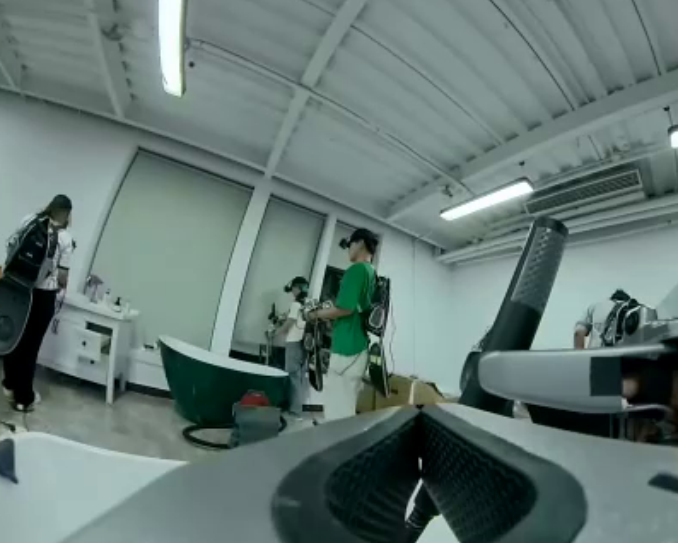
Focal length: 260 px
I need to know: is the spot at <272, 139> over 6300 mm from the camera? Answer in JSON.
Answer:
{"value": false}
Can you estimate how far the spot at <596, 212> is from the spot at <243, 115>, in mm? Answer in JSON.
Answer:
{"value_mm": 3983}
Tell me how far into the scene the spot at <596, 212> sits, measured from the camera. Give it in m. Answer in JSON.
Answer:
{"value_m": 1.866}
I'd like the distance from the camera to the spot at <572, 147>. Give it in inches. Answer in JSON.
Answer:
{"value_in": 61.9}
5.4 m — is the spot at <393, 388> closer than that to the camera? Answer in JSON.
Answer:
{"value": true}
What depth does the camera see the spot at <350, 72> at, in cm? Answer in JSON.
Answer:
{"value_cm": 179.1}
